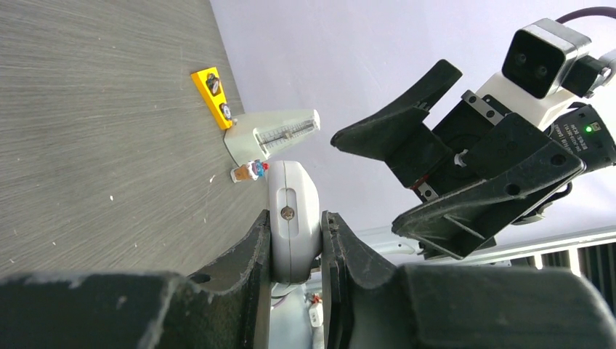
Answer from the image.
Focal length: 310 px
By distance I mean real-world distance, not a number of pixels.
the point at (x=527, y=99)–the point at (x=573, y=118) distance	62 millimetres
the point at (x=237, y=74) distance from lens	854 millimetres
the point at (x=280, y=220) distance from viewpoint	117 millimetres
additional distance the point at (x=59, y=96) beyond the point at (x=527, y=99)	80 millimetres
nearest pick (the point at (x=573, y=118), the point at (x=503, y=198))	The point at (x=503, y=198)
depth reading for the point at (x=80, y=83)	349 millimetres
